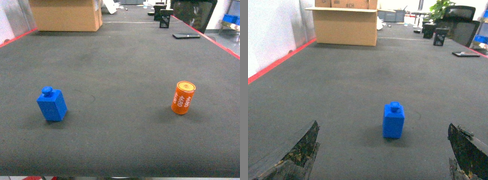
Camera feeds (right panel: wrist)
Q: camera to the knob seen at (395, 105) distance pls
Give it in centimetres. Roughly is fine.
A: Looks like 34 centimetres.
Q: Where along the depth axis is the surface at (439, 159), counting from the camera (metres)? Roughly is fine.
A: Maybe 0.33 metres.
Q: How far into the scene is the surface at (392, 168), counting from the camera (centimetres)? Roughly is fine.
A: Around 31 centimetres.
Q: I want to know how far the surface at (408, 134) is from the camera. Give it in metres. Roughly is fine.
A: Roughly 0.39 metres.
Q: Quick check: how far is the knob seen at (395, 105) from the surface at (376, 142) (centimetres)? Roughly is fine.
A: approx 10 centimetres
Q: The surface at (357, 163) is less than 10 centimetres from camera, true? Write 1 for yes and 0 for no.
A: 0
